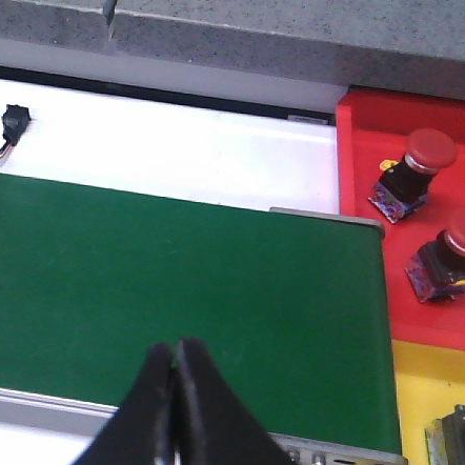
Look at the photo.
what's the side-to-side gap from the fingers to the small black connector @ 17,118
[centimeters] 15 to the left
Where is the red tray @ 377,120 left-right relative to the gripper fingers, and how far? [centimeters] 19 to the right
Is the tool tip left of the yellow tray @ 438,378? yes
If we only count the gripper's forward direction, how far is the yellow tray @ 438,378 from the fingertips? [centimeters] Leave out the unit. 21
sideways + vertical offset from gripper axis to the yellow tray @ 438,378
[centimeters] 18 to the right, then 15 down
